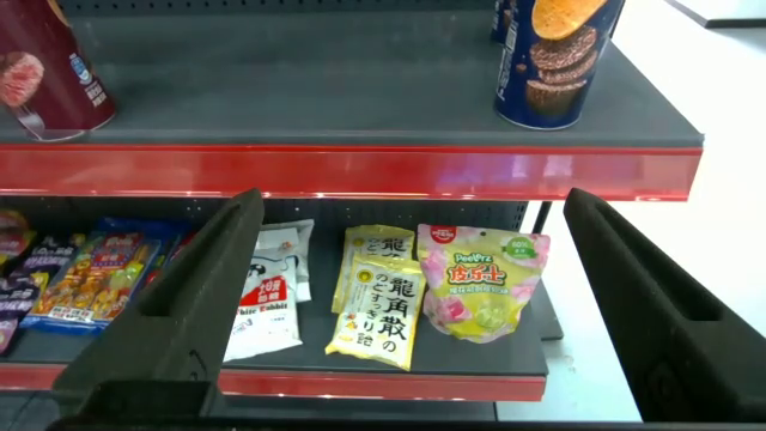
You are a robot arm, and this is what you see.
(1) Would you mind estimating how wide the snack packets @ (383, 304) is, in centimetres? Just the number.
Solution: 12.1
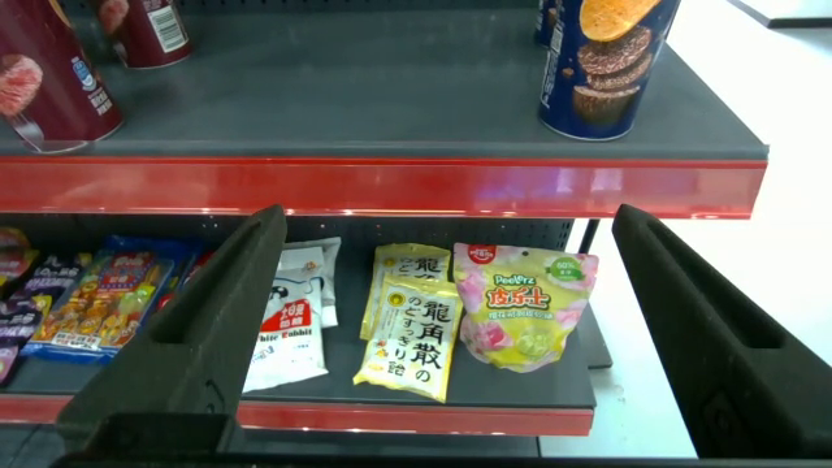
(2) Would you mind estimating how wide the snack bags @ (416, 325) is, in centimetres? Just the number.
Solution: 12.3
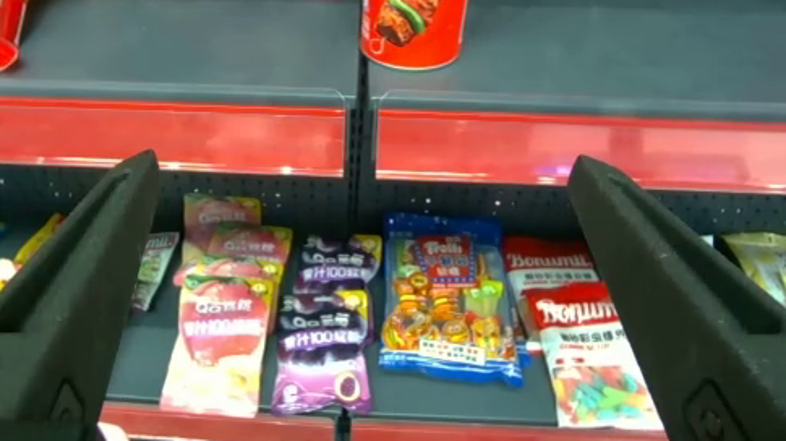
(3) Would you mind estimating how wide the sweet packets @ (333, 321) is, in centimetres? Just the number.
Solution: 11.4
